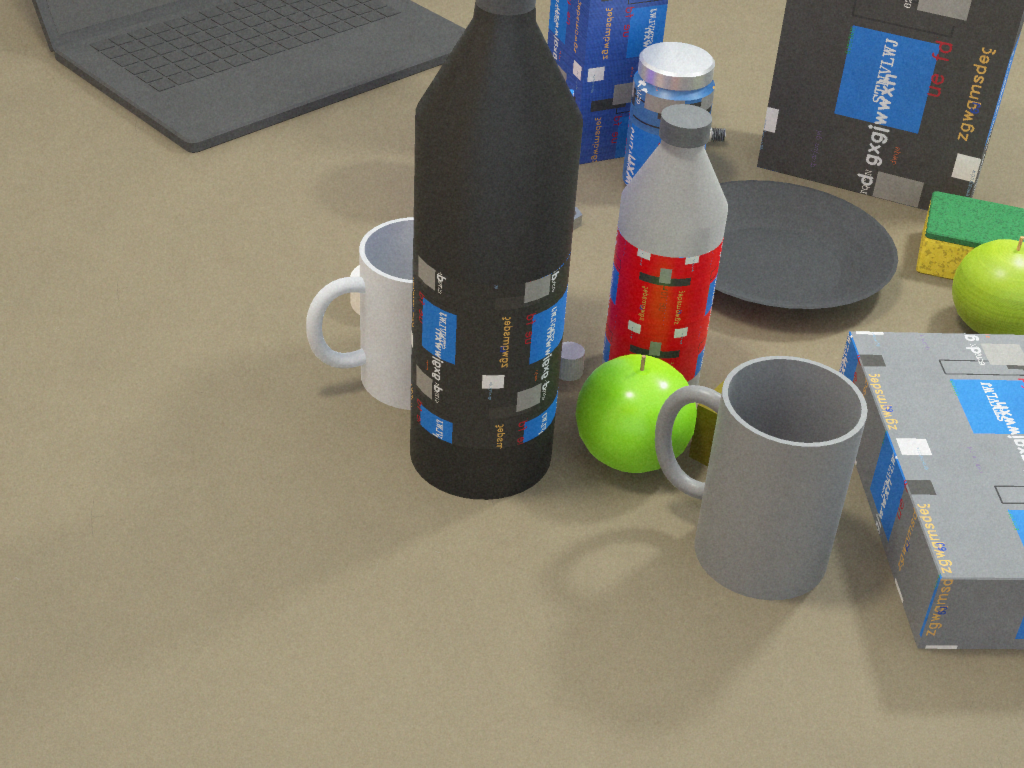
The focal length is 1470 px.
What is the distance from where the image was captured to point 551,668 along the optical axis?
0.780 m

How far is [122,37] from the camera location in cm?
130.9

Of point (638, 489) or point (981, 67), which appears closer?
point (638, 489)

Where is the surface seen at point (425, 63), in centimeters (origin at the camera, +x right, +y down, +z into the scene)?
(-7.7, -28.5, 131.2)

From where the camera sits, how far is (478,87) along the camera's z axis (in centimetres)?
73.2

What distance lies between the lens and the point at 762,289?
3.498ft

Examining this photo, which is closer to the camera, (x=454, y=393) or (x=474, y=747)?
(x=474, y=747)

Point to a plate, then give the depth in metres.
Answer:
(800,247), 1.113 metres

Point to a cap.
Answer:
[571, 361]

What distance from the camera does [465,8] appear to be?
1428mm

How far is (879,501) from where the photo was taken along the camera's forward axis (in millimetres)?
875

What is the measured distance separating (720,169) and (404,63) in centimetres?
30.1

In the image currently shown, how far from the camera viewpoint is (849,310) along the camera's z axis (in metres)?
1.058

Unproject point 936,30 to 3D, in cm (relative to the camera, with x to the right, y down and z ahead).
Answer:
(31.4, -26.2, 109.0)

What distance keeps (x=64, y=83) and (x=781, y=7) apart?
2.280ft

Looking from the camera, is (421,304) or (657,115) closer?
(421,304)

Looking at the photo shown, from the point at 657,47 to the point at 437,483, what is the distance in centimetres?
42.8

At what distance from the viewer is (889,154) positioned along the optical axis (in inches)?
45.67

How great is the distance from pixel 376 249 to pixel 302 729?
0.324m
